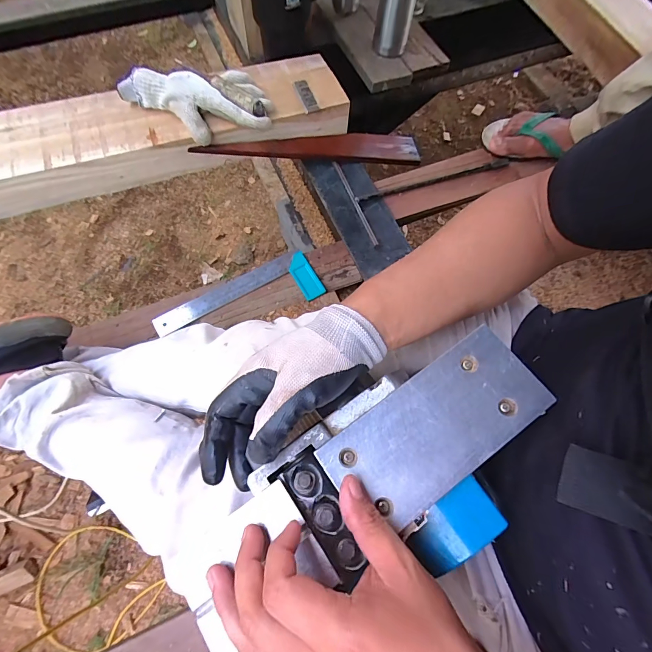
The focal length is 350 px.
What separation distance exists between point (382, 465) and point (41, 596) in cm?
153.6

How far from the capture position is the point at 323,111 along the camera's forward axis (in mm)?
613

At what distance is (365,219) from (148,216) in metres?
1.508

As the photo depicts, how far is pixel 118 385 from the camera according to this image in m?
0.473

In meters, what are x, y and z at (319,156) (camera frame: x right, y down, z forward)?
(-0.012, -0.307, 0.637)

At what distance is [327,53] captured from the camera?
80.4cm

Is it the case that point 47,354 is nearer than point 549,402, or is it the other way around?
point 549,402

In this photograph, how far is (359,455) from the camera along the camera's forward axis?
0.252m

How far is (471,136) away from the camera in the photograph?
2098 mm

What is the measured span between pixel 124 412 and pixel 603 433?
18.26 inches

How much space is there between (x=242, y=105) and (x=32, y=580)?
1.569 metres

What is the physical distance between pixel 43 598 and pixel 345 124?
1.654 metres

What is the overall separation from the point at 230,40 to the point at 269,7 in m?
0.583

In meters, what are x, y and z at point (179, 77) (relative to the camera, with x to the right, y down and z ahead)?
(-0.238, -0.403, 0.573)

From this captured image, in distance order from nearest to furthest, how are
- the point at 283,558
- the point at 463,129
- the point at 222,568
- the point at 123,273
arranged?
the point at 283,558 < the point at 222,568 < the point at 123,273 < the point at 463,129

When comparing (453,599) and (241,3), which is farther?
(241,3)

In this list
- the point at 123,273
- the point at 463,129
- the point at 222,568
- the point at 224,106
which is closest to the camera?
the point at 222,568

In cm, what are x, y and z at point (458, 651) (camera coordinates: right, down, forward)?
(6.8, 16.9, 18.3)

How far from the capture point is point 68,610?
1136 mm

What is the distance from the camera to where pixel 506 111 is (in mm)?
2155

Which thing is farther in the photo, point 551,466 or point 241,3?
point 241,3

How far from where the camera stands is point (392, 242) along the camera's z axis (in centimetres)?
59.3

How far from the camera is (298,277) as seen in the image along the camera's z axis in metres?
0.687
